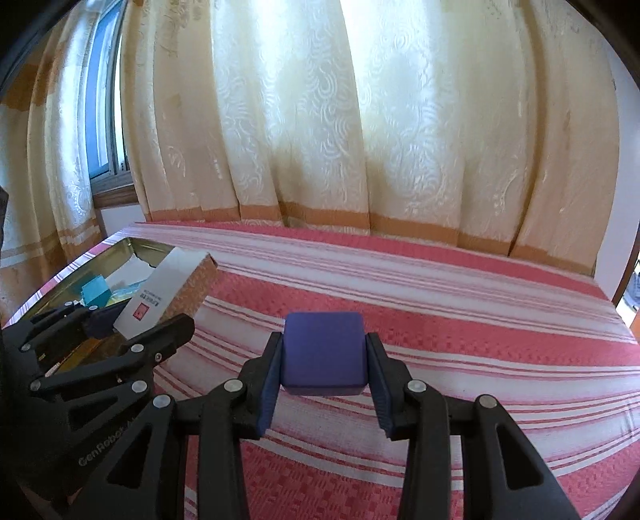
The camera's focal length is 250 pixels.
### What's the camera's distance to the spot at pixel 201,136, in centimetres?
36.2 cm.

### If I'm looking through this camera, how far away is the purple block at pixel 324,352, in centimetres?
10.7 cm.

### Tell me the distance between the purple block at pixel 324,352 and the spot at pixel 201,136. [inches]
17.8 in.

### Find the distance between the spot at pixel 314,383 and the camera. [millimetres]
98 mm.

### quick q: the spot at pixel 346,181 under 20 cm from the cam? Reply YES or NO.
NO.

